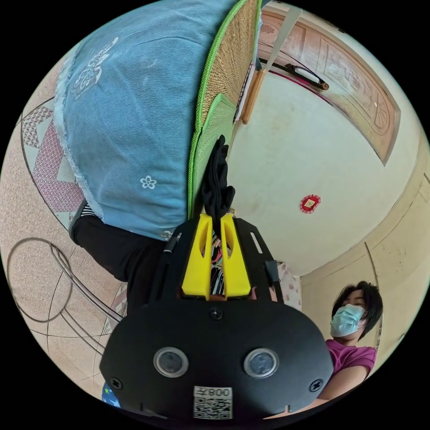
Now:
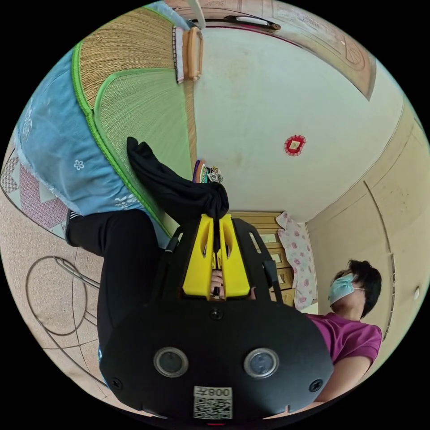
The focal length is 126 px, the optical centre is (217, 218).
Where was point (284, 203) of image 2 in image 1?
[286, 254]
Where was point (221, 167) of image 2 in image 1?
[237, 208]
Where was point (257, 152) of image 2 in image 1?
[274, 204]
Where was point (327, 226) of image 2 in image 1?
[321, 283]
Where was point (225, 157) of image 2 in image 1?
[244, 200]
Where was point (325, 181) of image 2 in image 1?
[329, 240]
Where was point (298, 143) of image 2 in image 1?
[313, 202]
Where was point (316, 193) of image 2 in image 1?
[317, 250]
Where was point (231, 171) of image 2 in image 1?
[245, 214]
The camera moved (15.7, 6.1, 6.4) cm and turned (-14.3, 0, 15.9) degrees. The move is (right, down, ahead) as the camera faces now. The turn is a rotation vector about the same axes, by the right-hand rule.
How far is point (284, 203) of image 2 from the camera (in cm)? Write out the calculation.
In image 1: (286, 254)
Lens distortion: too large to triangulate
Depth by eye ≈ 278.3 cm
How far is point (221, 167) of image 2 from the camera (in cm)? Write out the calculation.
In image 1: (237, 208)
Lens distortion: small
Without the rotation = (237, 208) rotated by (14.3, 0, -15.9) degrees = (230, 170)
Parallax in x = 230 - 221 = 9 px, too small to triangulate
Depth by eye ≈ 210.7 cm
